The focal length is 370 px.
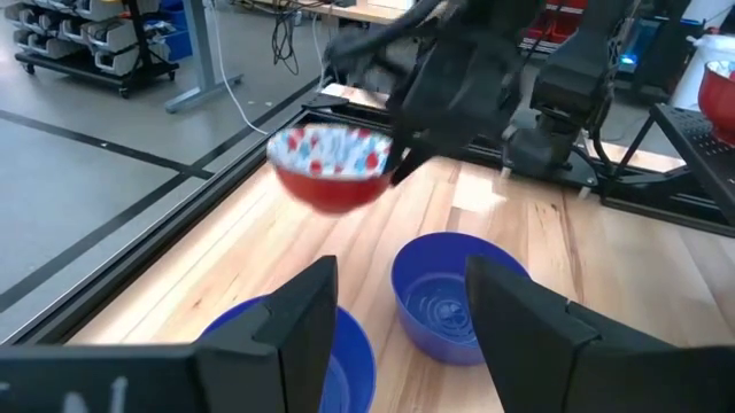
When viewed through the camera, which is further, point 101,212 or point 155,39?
point 155,39

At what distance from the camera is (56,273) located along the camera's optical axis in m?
1.349

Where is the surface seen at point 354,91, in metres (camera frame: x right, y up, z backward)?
(-0.031, 0.227, -0.707)

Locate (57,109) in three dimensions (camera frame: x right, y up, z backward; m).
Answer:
(-1.941, 0.627, -2.283)

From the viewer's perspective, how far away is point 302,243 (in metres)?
0.384

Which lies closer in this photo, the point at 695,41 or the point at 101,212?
the point at 101,212

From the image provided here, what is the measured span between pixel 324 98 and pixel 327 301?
1.911ft

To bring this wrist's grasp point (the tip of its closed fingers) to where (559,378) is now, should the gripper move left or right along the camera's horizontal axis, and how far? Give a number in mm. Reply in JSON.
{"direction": "right", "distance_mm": 22}

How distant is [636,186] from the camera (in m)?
0.487

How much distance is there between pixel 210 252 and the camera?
362 millimetres

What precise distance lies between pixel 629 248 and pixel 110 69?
2923 millimetres

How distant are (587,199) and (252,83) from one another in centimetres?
284.9

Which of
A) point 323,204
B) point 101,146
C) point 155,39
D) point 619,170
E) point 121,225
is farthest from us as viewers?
point 155,39

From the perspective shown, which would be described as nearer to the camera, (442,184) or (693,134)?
(693,134)

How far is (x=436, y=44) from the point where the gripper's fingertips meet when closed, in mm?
199

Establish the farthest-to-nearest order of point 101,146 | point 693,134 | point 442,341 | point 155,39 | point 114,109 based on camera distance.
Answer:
point 155,39, point 114,109, point 101,146, point 693,134, point 442,341

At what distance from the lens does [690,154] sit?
0.326 meters

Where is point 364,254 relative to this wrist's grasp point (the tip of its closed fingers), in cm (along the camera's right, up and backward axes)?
(-1.6, -2.5, -27.0)

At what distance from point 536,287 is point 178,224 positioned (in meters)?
0.361

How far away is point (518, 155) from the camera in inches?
20.00

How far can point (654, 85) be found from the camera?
324.1 centimetres

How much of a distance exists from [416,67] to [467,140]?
6.5 cm

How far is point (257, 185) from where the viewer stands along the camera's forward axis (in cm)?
45.4

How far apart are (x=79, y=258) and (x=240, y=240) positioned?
143.3 centimetres

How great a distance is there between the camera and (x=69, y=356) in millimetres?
35

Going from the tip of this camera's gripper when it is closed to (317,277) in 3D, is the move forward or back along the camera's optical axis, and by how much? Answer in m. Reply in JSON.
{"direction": "back", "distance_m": 0.020}

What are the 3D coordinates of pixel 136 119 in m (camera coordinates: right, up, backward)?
(-1.452, 0.561, -2.281)
